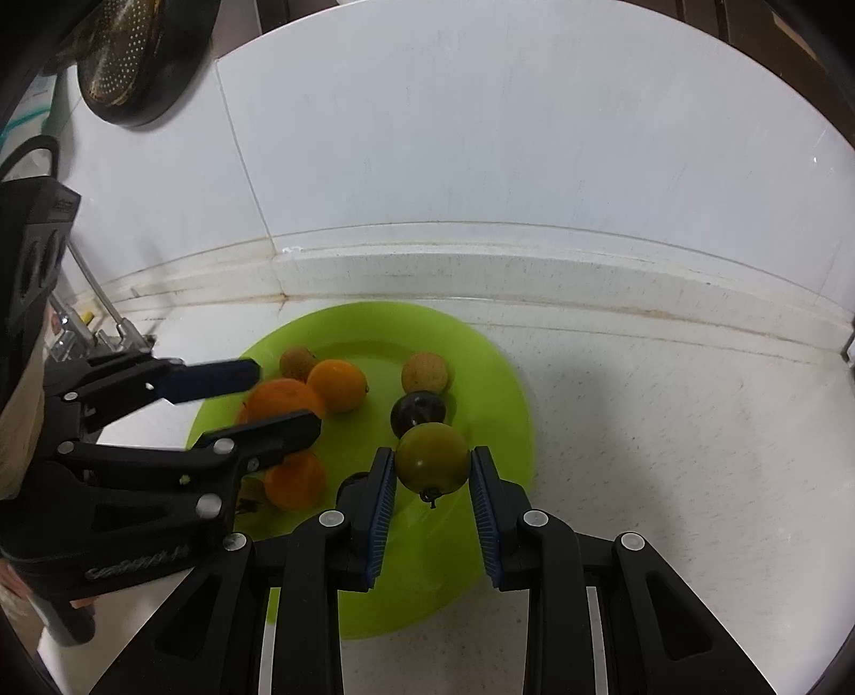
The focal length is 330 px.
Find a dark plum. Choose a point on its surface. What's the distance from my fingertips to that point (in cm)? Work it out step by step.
Where the fingertips would meet: pixel (434, 458), depth ≈ 12.9 cm
Dark plum: pixel (417, 411), depth ≈ 16.7 cm
Forward = object depth - fingertip depth = 16.7 - 12.9 = 3.8 cm
Right of the fingertips ≈ -0.8 cm
Down from the fingertips ≈ -1.4 cm
Distance = √(forward² + right² + down²) = √(3.8² + (-0.8)² + (-1.4)²) = 4.1 cm
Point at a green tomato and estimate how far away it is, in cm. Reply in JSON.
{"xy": [431, 463], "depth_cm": 10.7}
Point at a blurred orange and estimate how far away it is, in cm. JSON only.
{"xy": [285, 401], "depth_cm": 15.1}
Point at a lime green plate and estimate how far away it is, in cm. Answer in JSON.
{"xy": [497, 374], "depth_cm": 18.7}
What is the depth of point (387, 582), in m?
0.125
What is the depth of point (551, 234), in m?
0.219
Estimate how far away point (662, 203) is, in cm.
17.4
